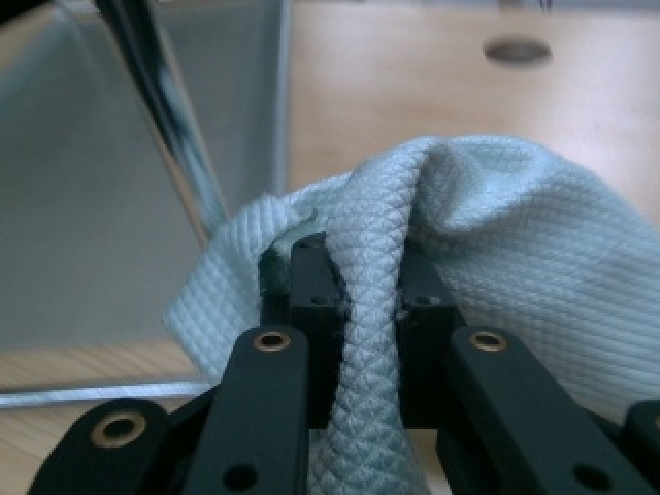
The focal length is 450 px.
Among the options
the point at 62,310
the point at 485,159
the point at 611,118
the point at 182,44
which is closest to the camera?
the point at 485,159

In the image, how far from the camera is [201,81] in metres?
0.362

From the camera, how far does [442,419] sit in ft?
0.245

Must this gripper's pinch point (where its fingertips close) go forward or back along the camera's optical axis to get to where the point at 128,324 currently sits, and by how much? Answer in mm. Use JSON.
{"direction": "forward", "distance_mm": 91}

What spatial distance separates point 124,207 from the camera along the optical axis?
0.263 m

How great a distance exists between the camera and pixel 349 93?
1.076ft

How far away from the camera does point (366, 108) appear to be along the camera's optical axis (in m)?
0.313

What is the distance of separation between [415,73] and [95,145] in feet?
0.791

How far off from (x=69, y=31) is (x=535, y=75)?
468 millimetres

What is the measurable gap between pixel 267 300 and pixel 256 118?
25.0cm

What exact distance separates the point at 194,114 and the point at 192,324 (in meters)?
0.261

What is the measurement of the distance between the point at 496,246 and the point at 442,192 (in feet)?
0.056

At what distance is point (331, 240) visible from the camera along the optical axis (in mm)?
94

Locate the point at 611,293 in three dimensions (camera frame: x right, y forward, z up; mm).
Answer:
(64, 103, -10)

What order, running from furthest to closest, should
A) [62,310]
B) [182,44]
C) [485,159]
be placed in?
[182,44] → [62,310] → [485,159]

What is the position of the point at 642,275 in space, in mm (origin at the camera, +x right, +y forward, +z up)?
(74, 108, -7)

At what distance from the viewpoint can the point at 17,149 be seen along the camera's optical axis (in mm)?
319

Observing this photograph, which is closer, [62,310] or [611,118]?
[62,310]

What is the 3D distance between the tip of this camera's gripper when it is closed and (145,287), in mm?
144

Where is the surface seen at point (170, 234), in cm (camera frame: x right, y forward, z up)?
(-8.8, 24.4, 0.7)

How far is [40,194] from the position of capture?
0.279 m

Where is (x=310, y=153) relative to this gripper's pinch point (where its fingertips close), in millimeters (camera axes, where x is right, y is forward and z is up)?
(-18, 169, 65)

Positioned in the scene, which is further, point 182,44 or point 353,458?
point 182,44

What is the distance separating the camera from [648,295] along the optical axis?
108 mm

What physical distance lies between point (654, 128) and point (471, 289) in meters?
0.241

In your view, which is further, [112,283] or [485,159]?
[112,283]

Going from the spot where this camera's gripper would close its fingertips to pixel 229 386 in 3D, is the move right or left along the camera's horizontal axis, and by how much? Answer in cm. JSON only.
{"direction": "left", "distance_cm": 1.9}
